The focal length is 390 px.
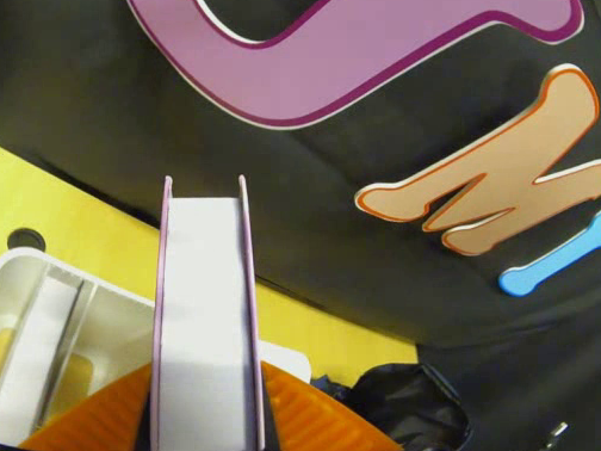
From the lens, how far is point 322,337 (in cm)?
73.1

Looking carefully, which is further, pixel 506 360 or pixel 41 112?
pixel 506 360

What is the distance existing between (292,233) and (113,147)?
9.90 inches

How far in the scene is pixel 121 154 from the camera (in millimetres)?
407

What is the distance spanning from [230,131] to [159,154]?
0.097 m

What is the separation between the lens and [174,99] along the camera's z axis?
34.7 cm

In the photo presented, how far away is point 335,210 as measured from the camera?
0.451 m

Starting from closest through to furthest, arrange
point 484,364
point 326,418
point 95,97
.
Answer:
point 326,418
point 95,97
point 484,364

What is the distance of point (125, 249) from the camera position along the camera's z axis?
0.534 meters

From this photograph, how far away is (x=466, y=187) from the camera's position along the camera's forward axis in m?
0.419

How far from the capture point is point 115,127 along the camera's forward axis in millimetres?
376

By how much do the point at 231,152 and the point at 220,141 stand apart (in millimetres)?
18

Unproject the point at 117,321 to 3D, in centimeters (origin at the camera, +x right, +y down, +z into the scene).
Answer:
(-17.0, 10.7, 32.3)

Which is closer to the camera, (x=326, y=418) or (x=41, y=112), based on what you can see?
(x=326, y=418)

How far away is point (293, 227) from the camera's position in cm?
47.6

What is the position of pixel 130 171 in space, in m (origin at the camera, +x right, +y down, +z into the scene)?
(-0.205, -0.075, 0.427)

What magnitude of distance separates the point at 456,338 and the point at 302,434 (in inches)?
30.95

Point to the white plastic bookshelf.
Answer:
(23,345)

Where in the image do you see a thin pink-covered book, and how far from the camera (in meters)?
(206, 345), 0.116 meters
